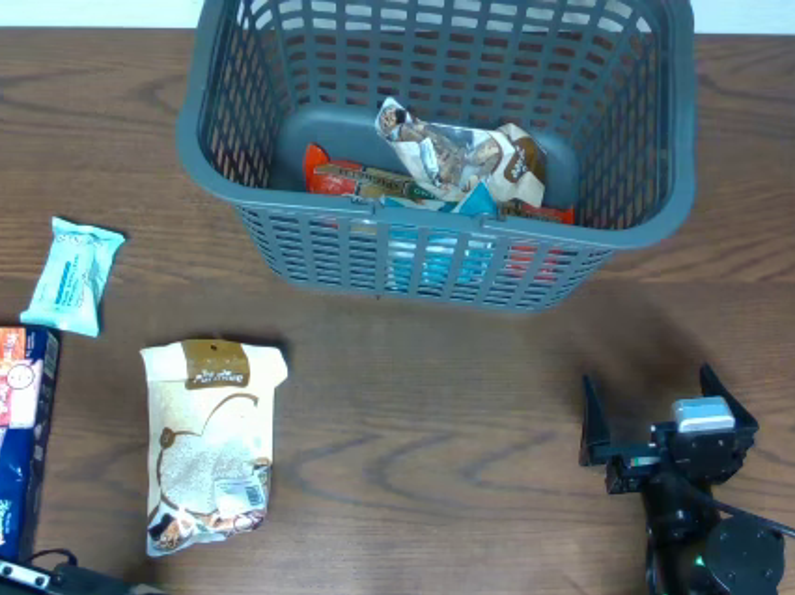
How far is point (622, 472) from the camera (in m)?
0.699
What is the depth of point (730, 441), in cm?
72.2
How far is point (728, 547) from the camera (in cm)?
60.2
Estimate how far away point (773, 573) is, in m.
0.594
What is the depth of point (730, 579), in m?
0.592
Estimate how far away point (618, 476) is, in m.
0.704
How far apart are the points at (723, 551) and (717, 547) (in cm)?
0.4
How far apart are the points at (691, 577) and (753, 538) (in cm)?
5.7
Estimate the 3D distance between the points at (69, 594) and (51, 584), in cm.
1.2
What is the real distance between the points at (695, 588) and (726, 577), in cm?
5.1
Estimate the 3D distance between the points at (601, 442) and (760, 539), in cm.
14.5
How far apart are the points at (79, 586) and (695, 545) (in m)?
0.429
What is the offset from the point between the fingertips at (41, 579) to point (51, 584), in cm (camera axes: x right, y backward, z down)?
-2.0, -6.9, 2.3
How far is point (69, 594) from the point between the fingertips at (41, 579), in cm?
7.6
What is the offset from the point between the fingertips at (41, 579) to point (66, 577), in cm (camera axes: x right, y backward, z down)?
-1.3, -7.4, 2.0
